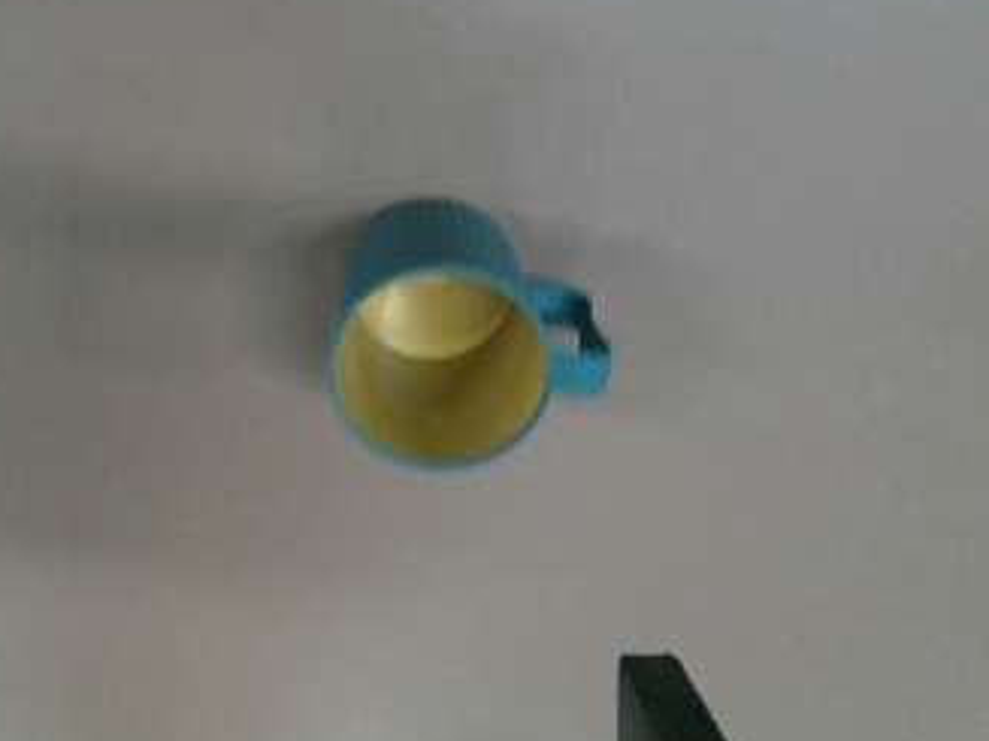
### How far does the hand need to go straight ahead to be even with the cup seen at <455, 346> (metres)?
0.351 m

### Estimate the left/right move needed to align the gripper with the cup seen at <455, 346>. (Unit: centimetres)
right by 5.9 cm

